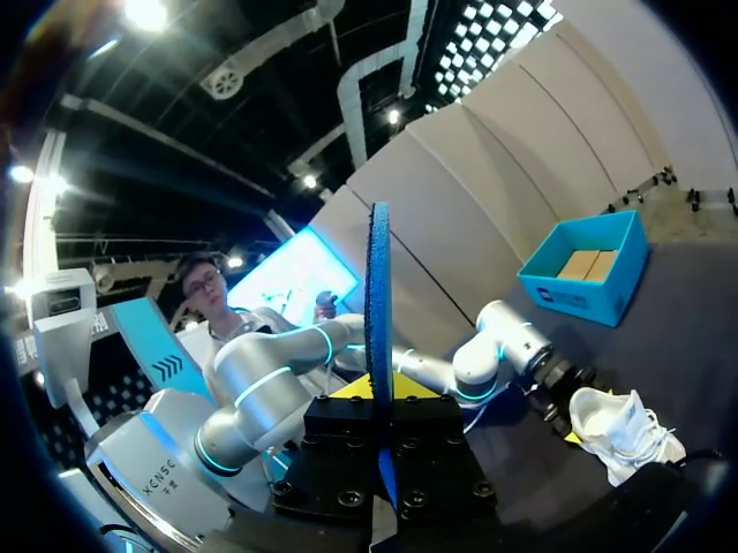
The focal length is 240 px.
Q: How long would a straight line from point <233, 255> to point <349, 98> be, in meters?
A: 4.82
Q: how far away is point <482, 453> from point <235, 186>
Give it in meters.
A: 5.64
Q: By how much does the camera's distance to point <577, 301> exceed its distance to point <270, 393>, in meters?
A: 0.17
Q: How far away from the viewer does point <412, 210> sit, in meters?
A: 1.85
